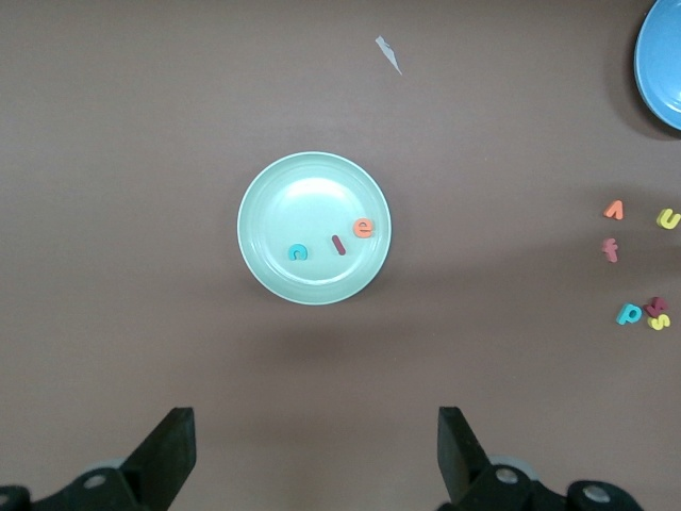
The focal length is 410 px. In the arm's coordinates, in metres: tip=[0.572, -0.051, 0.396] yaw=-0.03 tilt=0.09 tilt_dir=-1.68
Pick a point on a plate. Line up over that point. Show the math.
Plate: at (313, 224)
Spot straight below the gripper: (338, 253)
Gap right in the picture ≈ -0.032 m
Gap up in the picture ≈ 0.040 m
Picture right, in the arm's axes = (cos(yaw), sin(yaw)) = (cos(-0.03), sin(-0.03)) = (1.000, -0.030)
Picture up, in the arm's axes = (-sin(yaw), cos(yaw)) = (0.030, 1.000)
Move = gap right · picture right + gap up · picture up = -0.032 · (1.000, -0.030) + 0.040 · (0.030, 1.000) = (-0.031, 0.041) m
New position = tip + move = (0.572, -0.051) + (-0.031, 0.041) = (0.541, -0.010) m
Length of the move = √((-0.031)² + 0.041²) = 0.051 m
Lined up already (within 0.02 m)? 0.051 ≥ 0.02, so no
